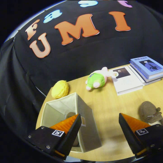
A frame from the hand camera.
Prompt: Camera distance of the small bow at 157,114, in meters?
Response: approx. 0.125 metres

Prompt: 0.18 metres: is the open book at 127,79 farther than that from the camera? Yes or no?
Response: yes

Prompt: How far off is the surface at 157,109 from whoever took this picture, in meters?
Response: approx. 0.138 metres

